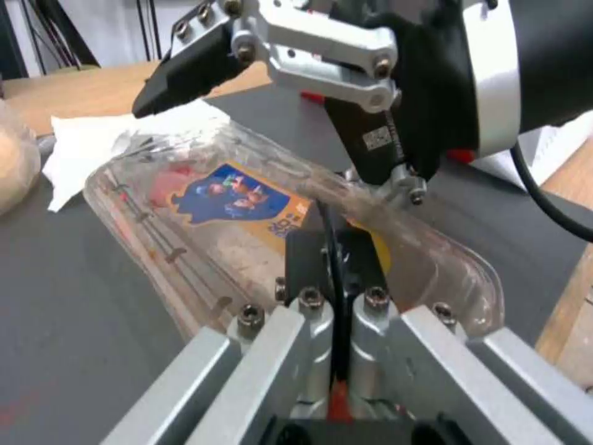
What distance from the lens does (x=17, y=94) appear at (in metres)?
0.45

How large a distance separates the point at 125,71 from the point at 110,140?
34.7cm

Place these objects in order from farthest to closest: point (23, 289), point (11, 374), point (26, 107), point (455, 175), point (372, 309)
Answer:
point (26, 107) → point (455, 175) → point (23, 289) → point (11, 374) → point (372, 309)

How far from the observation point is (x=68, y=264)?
6.91 inches

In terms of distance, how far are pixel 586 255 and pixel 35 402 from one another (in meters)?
0.30

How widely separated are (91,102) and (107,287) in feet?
1.15

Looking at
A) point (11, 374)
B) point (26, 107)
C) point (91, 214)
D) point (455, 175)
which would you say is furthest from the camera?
point (26, 107)

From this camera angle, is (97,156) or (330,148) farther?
(330,148)

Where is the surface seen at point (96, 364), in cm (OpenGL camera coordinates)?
(-9.0, -4.7, -13.3)

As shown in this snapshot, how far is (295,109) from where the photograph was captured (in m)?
0.38

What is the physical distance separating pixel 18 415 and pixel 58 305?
4.8 centimetres

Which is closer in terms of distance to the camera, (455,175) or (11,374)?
(11,374)

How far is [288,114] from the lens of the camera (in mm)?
366

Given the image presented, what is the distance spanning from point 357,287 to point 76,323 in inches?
5.51

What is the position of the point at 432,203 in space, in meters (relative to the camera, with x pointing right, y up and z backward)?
(0.104, 0.012, -0.229)

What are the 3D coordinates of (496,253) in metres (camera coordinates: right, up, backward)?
(0.128, -0.014, -0.190)

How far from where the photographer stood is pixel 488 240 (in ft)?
0.65

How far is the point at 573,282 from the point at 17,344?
297 millimetres

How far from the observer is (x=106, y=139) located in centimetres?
26.8

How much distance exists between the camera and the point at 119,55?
8.292ft

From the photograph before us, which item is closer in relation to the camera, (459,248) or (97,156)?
(459,248)

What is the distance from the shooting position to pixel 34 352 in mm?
136

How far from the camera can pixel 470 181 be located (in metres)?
0.25
